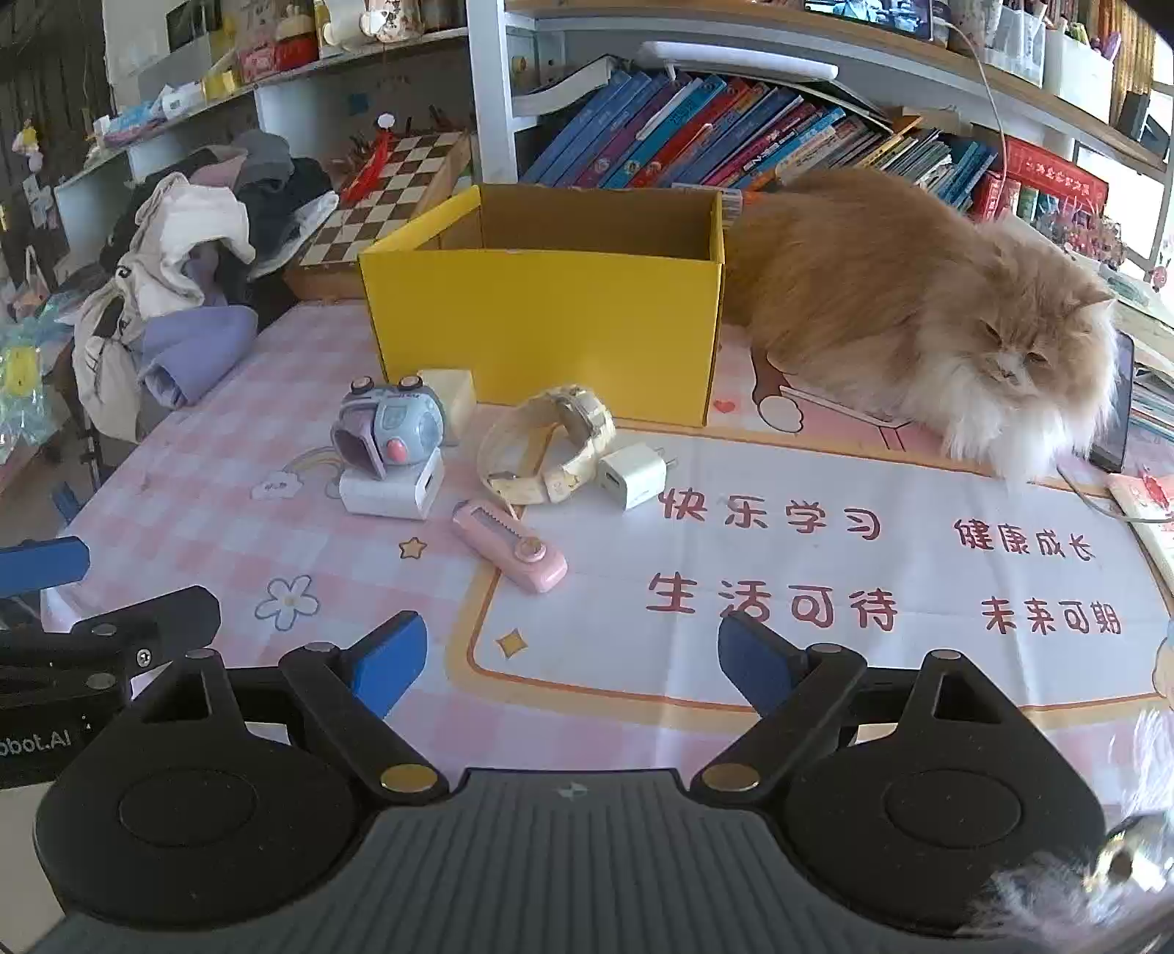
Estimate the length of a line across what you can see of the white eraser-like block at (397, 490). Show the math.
Actual size: about 6.1 cm
Edges: (343, 503), (442, 481)
Size in the image = sqrt((442 - 343)^2 + (503 - 481)^2) = 101 px
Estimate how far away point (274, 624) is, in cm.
25.7
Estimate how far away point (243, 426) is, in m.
0.393
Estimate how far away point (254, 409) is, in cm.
41.0
